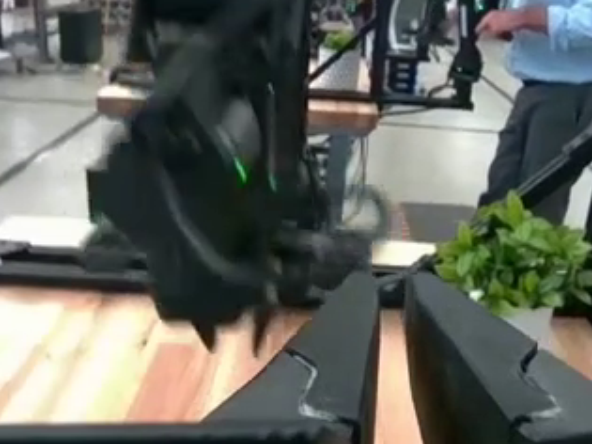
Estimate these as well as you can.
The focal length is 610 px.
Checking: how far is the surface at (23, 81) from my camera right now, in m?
5.015 m
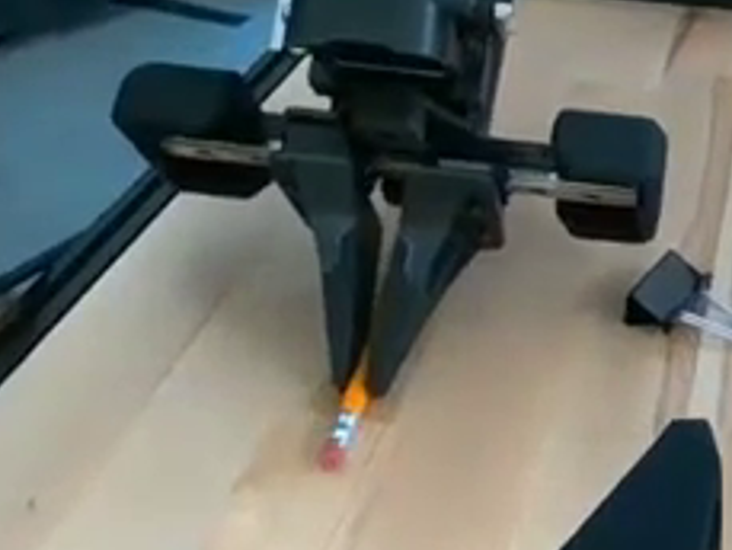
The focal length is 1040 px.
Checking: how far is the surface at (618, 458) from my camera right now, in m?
0.315 m
